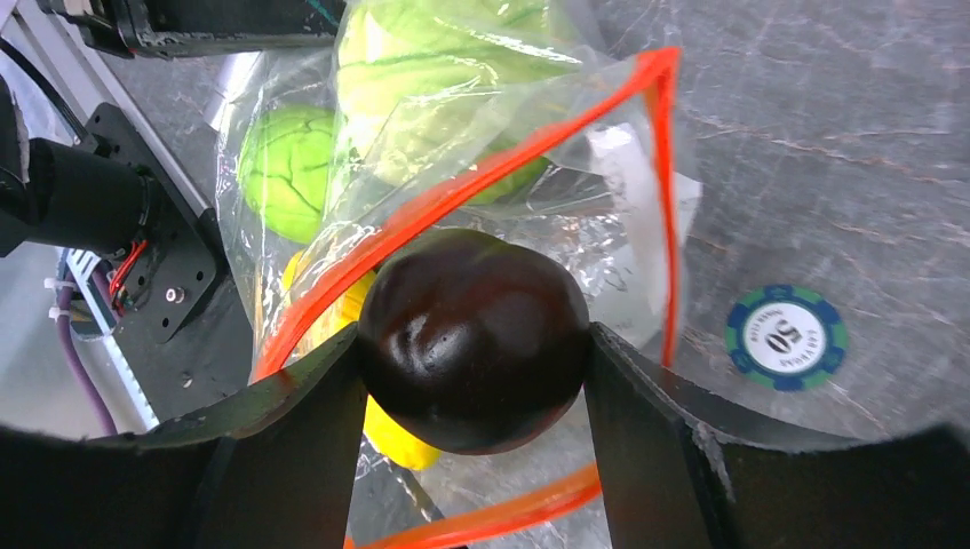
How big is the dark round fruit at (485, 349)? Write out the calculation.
True span ≈ 6.0 cm
Edge pixels: (363, 307), (581, 382)
Span in the image = √((581 - 363)² + (382 - 307)²) = 231 px
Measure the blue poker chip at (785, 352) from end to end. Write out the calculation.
True span ≈ 3.9 cm
Edge pixels: (785, 285), (785, 390)
Span in the image = 390 - 285 = 105 px
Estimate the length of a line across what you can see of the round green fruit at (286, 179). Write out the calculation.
True span ≈ 5.8 cm
Edge pixels: (285, 107), (287, 238)
Span in the image = √((287 - 285)² + (238 - 107)²) = 131 px
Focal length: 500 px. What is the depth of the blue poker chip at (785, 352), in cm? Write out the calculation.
Distance from the camera = focal length × true span / span in the image = 500 × 3.9 / 105 = 18.6 cm
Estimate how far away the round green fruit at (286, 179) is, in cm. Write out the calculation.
Distance from the camera = focal length × true span / span in the image = 500 × 5.8 / 131 = 22.1 cm
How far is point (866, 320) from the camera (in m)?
0.18
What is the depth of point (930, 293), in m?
0.17
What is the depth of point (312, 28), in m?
0.20
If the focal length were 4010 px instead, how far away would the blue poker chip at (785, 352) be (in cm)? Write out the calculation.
Distance from the camera = focal length × true span / span in the image = 4010 × 3.9 / 105 = 148.9 cm
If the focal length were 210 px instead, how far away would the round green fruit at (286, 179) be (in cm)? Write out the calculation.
Distance from the camera = focal length × true span / span in the image = 210 × 5.8 / 131 = 9.3 cm
